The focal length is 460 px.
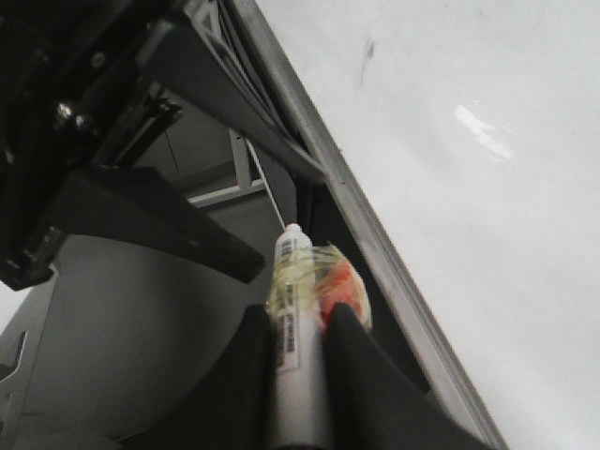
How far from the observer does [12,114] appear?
0.462 ft

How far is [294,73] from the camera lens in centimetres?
36.9

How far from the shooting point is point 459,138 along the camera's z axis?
0.254 meters

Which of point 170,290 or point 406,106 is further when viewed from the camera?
point 170,290

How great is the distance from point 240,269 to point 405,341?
0.422 ft

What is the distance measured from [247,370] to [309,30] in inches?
13.15

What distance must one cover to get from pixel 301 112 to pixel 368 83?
0.062 metres

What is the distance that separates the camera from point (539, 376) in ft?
0.671

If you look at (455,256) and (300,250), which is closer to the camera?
(300,250)

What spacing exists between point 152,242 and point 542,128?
18.7 centimetres

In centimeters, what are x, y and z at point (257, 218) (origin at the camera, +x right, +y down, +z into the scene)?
(-13.4, 1.0, 132.4)

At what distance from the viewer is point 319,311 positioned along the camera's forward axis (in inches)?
4.47

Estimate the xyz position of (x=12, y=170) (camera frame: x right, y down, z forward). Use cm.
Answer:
(-9.3, -1.4, 14.9)

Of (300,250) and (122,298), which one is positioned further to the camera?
(122,298)

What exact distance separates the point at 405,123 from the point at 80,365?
3.577 ft

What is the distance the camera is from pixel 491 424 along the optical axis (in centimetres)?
21.5

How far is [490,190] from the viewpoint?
0.236 meters

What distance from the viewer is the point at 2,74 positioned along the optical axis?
13.6 cm

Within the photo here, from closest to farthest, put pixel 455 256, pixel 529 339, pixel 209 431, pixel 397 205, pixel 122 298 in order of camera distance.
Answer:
1. pixel 209 431
2. pixel 529 339
3. pixel 455 256
4. pixel 397 205
5. pixel 122 298

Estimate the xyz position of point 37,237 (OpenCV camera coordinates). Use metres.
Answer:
(-0.096, 0.008, 0.167)

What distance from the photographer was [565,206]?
0.210 meters

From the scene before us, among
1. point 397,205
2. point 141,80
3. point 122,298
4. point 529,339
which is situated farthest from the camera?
point 122,298

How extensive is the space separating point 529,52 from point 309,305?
0.195 meters
